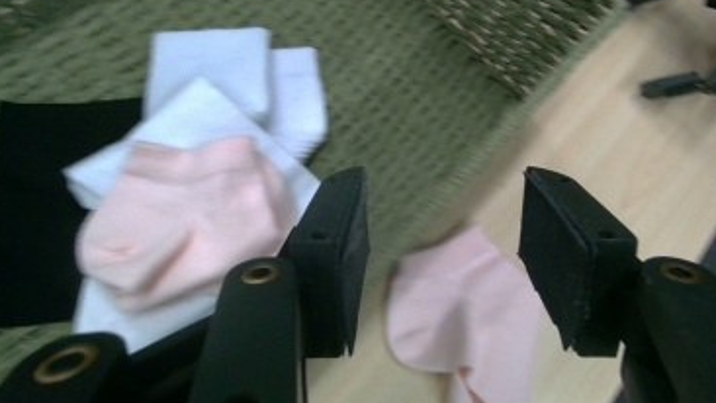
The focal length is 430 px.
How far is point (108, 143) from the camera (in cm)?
24.2
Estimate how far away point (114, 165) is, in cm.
22.0
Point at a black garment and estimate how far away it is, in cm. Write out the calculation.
Pixel: (49, 134)
Edges: (65, 104), (65, 319)
Span in pixels = 319 - 104 = 215 px
Actual span ≈ 12.0 cm
Distance = focal length * actual span / span in pixels = 430 * 12.0 / 215 = 24.0 cm
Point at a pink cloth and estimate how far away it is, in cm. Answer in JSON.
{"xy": [464, 306], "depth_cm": 27.6}
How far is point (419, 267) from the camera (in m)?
0.28
